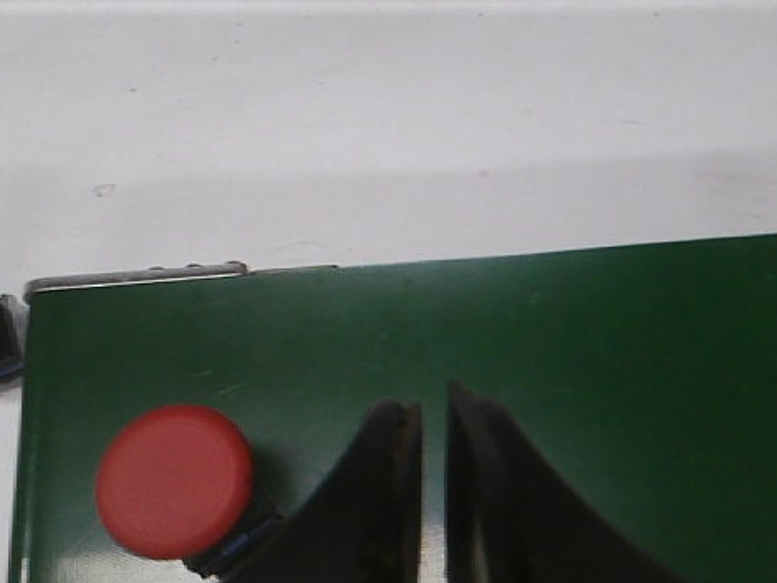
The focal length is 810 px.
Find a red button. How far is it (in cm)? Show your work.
Position in the image: (174, 477)
Edges: (96, 481), (250, 481)
Apparent size = 250 - 96 = 154 px
Actual size ≈ 4.1 cm
Distance = focal length * actual size / apparent size = 810 * 4.1 / 154 = 21.6 cm
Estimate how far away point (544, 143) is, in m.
0.41
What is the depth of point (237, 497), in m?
0.22
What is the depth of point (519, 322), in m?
0.30
